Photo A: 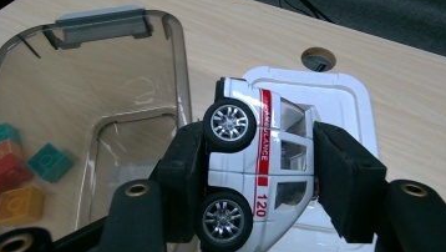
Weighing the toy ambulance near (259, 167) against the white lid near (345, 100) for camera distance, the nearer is the toy ambulance.
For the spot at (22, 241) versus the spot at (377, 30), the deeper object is the spot at (377, 30).
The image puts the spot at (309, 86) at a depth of fourteen inches.
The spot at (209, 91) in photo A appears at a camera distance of fifteen inches.
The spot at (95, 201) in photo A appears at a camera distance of twelve inches.
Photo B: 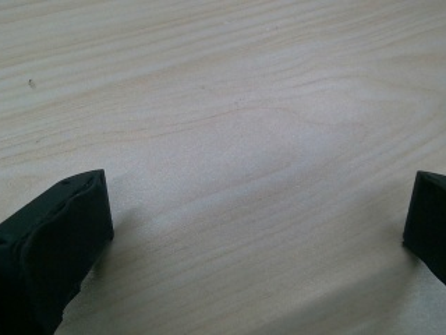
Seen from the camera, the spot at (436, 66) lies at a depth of five inches.
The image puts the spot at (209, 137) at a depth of four inches.
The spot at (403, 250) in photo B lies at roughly four inches from the camera.
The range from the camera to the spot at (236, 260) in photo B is four inches.
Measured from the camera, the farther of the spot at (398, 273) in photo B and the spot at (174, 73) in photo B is the spot at (174, 73) in photo B.
